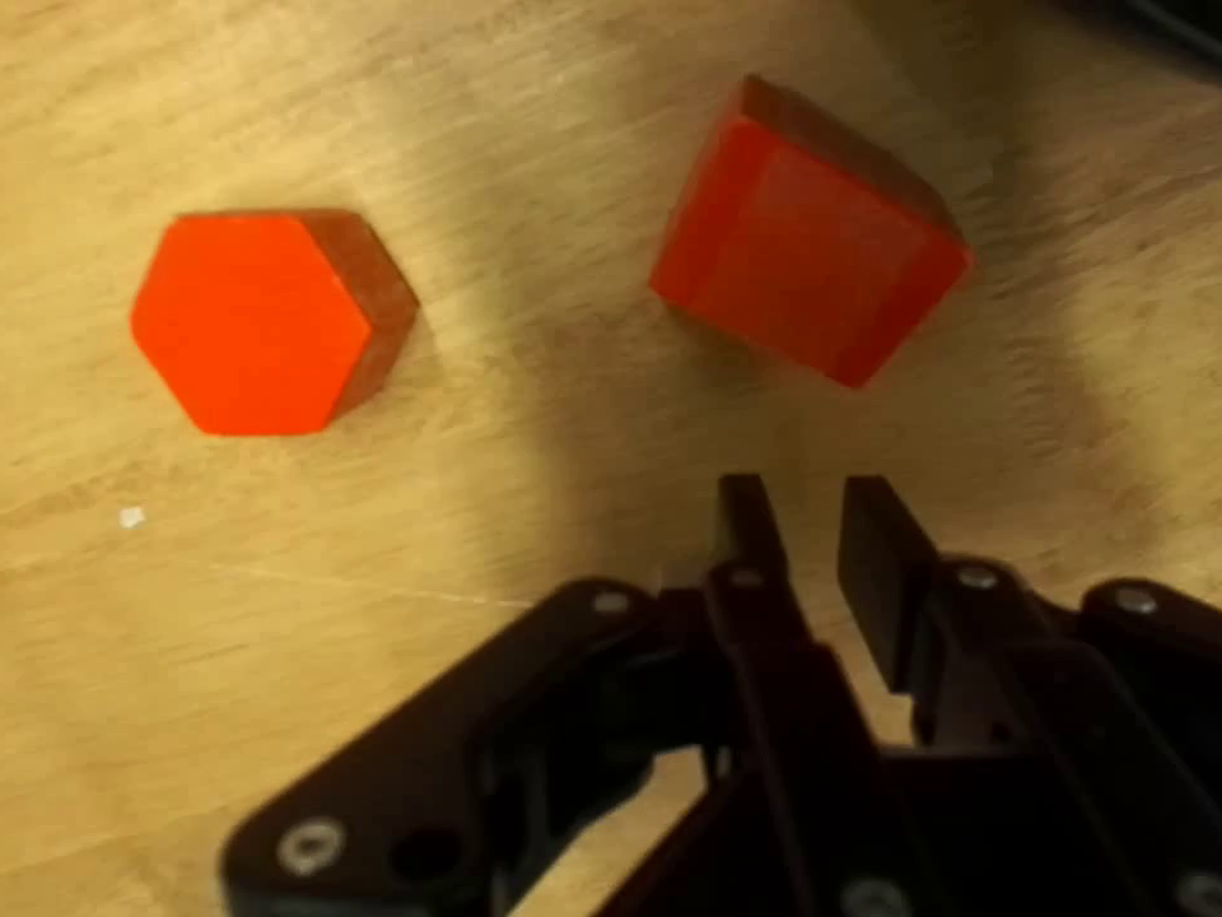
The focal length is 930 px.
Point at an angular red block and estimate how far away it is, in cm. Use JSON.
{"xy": [819, 247], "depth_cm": 14.0}
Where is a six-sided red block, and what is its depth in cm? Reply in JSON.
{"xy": [253, 326], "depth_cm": 14.5}
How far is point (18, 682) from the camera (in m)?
0.197
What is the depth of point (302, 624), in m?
0.193
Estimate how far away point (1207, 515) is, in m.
0.183
